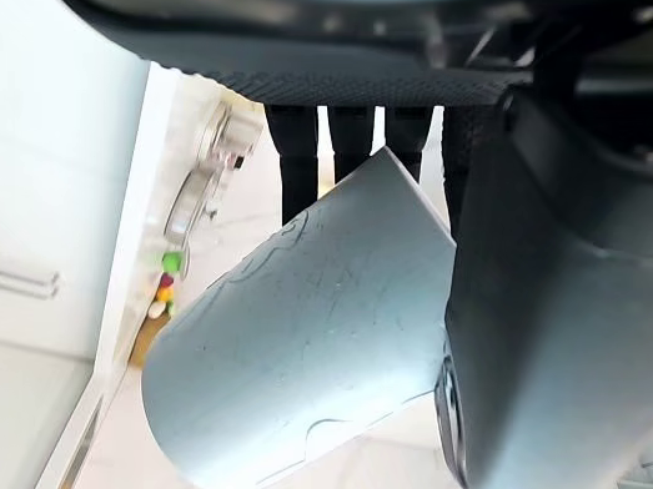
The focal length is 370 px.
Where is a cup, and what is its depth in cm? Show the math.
Location: (316, 352)
Endpoints: (243, 259), (373, 422)
Size in the image = sqrt((373 - 243)^2 + (422 - 259)^2) = 208 px
Real size ≈ 5.4 cm
Distance = focal length * real size / size in the image = 370 * 5.4 / 208 = 9.6 cm
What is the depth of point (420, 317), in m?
0.08
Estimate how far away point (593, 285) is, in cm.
4.3
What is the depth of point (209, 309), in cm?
10.4
